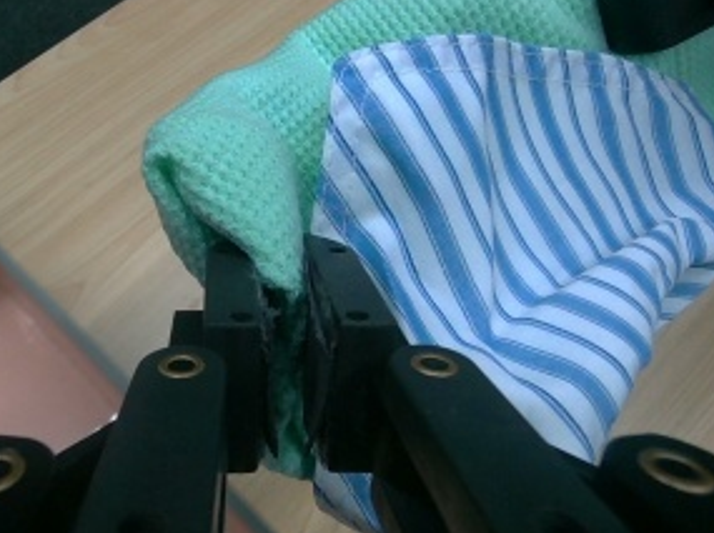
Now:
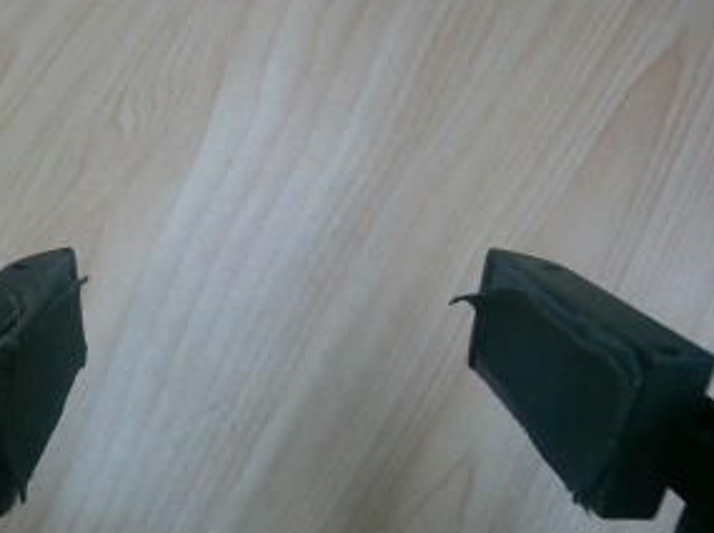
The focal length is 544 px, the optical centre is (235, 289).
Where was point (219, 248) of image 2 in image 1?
hidden
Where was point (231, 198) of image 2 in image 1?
hidden
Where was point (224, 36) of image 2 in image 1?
hidden
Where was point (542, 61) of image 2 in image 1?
[693, 346]
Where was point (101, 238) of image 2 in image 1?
hidden
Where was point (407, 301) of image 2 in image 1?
hidden
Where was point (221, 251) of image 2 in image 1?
hidden
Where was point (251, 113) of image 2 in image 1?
hidden
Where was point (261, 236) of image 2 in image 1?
hidden
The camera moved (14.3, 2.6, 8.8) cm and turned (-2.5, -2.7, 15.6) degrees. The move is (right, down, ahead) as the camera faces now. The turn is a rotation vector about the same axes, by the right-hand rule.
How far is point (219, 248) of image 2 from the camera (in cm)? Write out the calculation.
In image 1: hidden, so can't triangulate
Estimated depth ~ 17.5 cm
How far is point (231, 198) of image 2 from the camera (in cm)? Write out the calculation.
In image 1: hidden, so can't triangulate
Estimated depth ~ 18.1 cm
